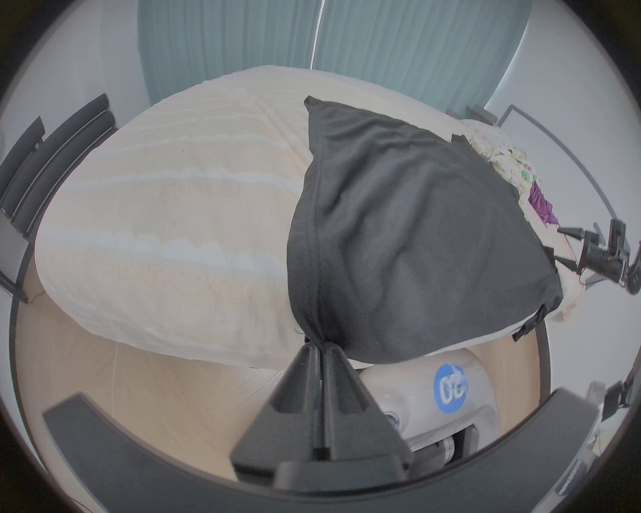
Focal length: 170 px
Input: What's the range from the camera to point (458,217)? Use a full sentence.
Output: Along the camera's viewing axis, point (458,217) is 16.2 cm out.
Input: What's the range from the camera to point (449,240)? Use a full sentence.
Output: Along the camera's viewing axis, point (449,240) is 14.1 cm out.
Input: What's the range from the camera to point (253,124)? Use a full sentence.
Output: Along the camera's viewing axis, point (253,124) is 19.0 cm out.
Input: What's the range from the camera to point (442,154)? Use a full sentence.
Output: Along the camera's viewing axis, point (442,154) is 25.8 cm out.
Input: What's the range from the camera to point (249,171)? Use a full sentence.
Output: Along the camera's viewing axis, point (249,171) is 13.9 cm out.
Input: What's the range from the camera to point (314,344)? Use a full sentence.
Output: Along the camera's viewing axis, point (314,344) is 8.7 cm out.
